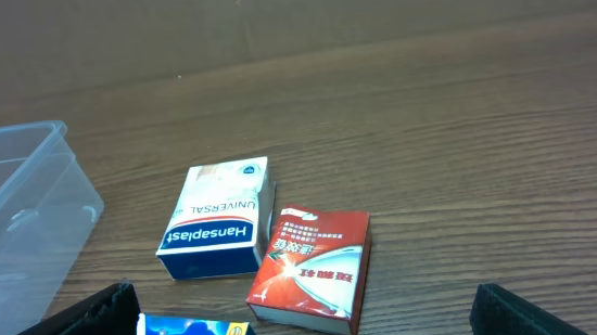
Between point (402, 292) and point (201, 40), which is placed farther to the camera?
point (201, 40)

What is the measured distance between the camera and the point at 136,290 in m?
0.288

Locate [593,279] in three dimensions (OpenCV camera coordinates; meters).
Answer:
(0.197, 0.075, 0.231)

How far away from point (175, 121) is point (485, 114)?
39.4 cm

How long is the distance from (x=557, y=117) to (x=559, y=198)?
123 millimetres

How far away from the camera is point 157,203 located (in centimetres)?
36.7

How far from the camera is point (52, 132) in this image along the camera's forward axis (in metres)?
0.305

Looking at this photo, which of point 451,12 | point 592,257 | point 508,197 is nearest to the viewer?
point 592,257

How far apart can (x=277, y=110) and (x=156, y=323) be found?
0.310 m

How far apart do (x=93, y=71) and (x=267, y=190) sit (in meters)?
0.492

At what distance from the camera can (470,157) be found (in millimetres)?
340

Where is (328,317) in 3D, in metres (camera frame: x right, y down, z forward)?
(0.018, 0.093, 0.215)

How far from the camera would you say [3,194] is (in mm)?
252

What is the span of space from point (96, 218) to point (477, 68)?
1.615 feet

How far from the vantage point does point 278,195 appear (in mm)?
345

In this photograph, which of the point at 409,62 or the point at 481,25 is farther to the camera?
the point at 481,25

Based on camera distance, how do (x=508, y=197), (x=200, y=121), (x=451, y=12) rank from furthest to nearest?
(x=451, y=12) > (x=200, y=121) > (x=508, y=197)

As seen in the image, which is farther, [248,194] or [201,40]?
[201,40]

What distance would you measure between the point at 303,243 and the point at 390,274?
69 mm

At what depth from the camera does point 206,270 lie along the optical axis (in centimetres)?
27.7

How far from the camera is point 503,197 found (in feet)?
0.968

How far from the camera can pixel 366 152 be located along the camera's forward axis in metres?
0.373

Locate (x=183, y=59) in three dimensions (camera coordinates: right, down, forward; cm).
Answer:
(-19.8, -18.7, 61.1)
